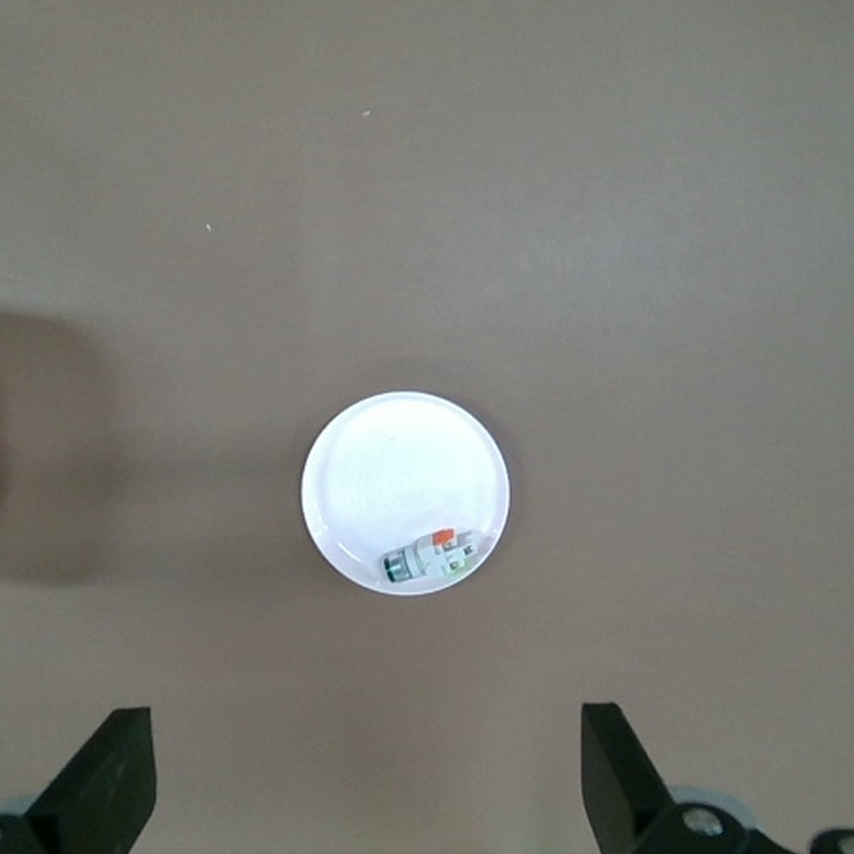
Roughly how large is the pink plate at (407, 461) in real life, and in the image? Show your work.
Physical size: about 18.6 cm
Edges: (301, 493), (510, 493)
Size in the image = 510 - 301 = 209 px
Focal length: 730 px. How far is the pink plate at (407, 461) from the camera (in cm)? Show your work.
Distance = focal length * physical size / size in the image = 730 * 18.6 / 209 = 65.0 cm
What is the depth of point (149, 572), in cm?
68.5
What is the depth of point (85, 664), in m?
0.701
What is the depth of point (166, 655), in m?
0.696
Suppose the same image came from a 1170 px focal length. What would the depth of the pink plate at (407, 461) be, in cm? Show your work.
Distance = focal length * physical size / size in the image = 1170 * 18.6 / 209 = 104.1 cm
